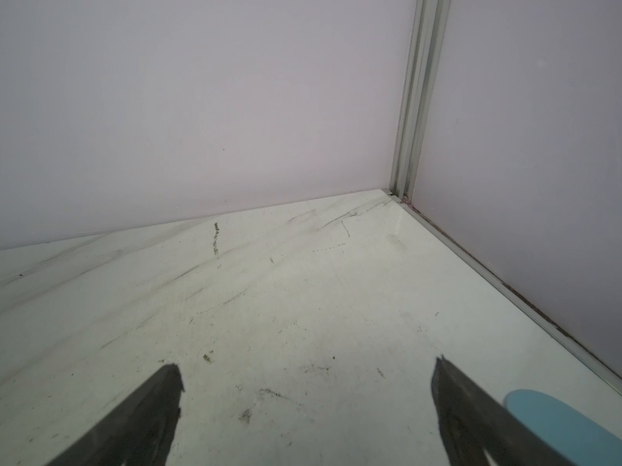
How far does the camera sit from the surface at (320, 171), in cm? Around 44.5 cm.
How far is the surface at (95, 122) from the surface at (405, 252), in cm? Roughly 41.3 cm in a straight line.
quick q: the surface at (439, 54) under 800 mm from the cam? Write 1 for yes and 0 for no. 1
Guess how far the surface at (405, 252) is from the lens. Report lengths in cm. Looks like 32.2 cm.
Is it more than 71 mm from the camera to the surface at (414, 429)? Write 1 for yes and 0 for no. 1
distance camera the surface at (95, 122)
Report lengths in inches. Roughly 12.4 in.
